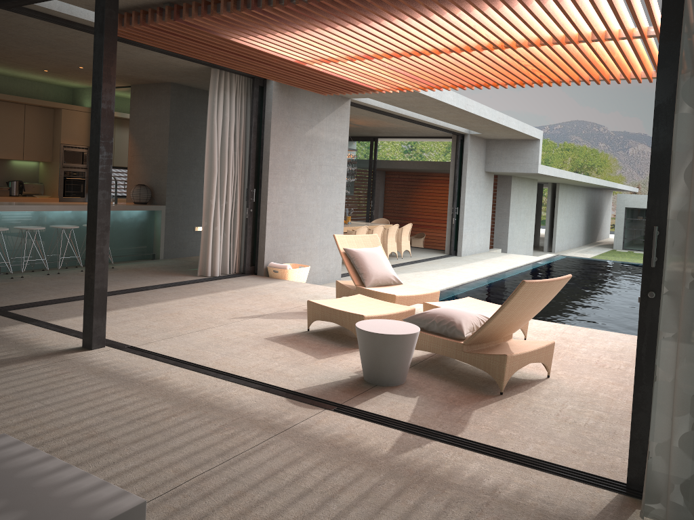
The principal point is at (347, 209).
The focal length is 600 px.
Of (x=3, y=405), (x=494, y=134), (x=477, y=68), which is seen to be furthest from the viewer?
(x=494, y=134)

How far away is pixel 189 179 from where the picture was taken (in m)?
10.4

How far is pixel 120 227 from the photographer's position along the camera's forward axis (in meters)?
9.47

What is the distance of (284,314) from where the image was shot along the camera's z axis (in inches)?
252

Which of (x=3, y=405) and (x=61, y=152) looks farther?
(x=61, y=152)

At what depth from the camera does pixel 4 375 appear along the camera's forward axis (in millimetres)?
3990

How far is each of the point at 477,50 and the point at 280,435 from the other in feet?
13.3

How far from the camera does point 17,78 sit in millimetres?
10417

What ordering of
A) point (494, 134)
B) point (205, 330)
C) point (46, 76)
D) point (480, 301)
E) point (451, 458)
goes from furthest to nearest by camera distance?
1. point (494, 134)
2. point (46, 76)
3. point (480, 301)
4. point (205, 330)
5. point (451, 458)

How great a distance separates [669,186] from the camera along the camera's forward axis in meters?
2.54

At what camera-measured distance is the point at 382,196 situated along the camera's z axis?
2214 centimetres

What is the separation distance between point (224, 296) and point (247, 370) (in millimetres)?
2834

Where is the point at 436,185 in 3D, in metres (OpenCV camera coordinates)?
(3.15, -0.87, 21.16)

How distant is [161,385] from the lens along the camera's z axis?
156 inches

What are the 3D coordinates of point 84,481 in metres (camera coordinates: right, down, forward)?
(-0.96, 1.00, 2.19)

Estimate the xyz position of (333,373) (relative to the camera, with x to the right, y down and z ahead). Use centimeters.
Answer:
(-10, 122, 448)

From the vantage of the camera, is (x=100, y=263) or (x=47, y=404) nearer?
(x=47, y=404)

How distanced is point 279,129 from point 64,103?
191 inches

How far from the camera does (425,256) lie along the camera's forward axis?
15.4m

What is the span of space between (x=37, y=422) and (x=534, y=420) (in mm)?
2906

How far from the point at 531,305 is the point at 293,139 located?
5654mm

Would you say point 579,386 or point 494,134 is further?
point 494,134

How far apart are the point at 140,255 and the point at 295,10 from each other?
6333 mm
